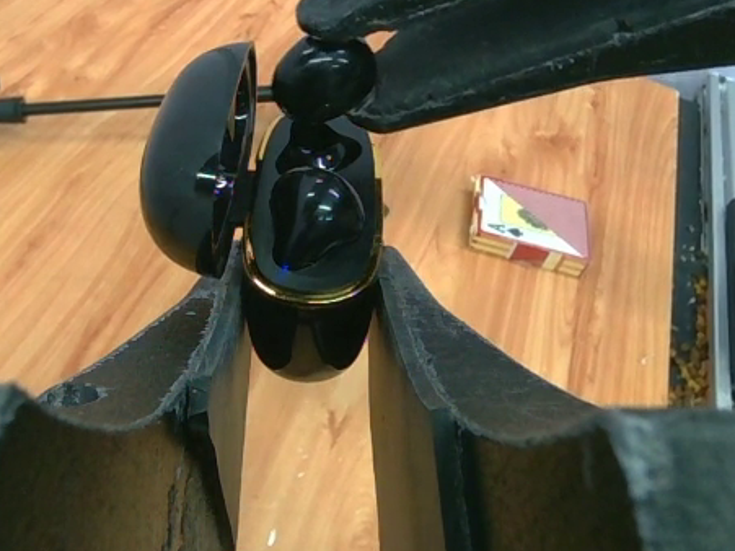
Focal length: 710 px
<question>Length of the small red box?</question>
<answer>0.094 m or so.</answer>
